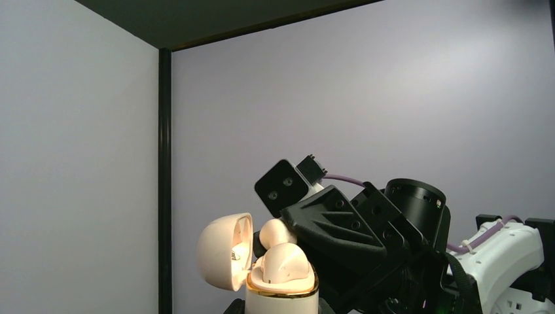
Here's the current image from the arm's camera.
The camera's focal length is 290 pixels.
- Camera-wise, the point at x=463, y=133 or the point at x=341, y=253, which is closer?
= point at x=341, y=253
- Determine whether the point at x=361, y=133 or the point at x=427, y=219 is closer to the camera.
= point at x=427, y=219
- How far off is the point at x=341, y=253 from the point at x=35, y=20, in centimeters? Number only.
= 77.1
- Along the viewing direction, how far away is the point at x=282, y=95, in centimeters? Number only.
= 78.7
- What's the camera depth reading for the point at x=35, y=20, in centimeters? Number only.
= 58.6
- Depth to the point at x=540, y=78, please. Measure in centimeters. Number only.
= 58.1
